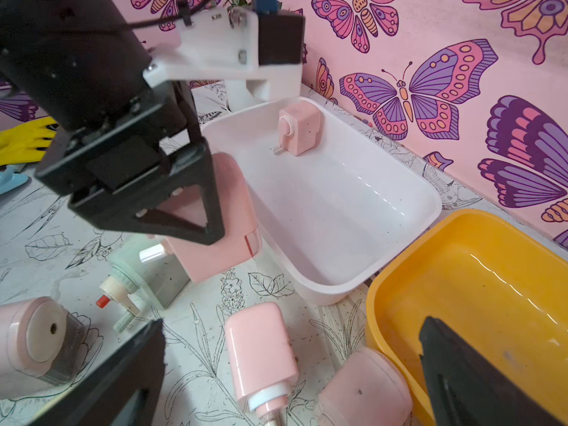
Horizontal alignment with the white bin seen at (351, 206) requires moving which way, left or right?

right

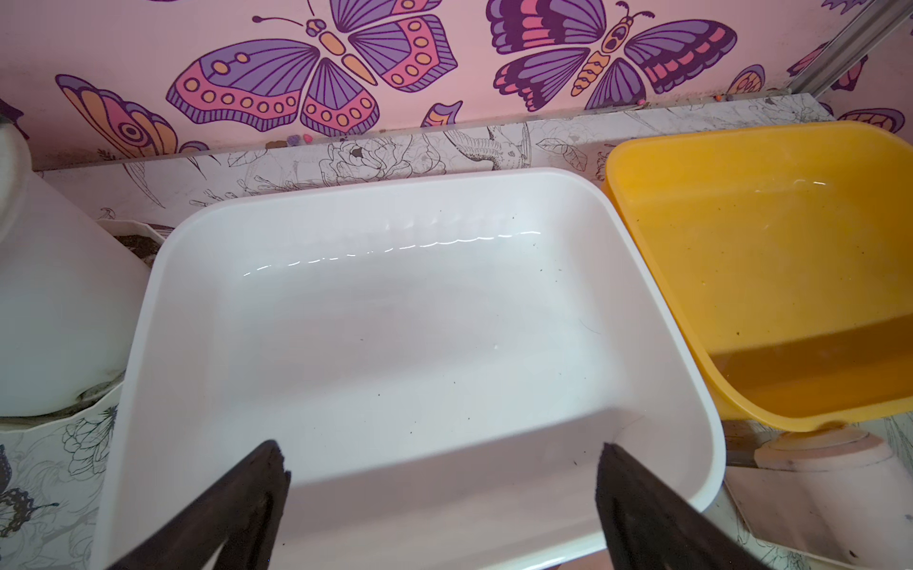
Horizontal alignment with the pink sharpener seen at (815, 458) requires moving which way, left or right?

right

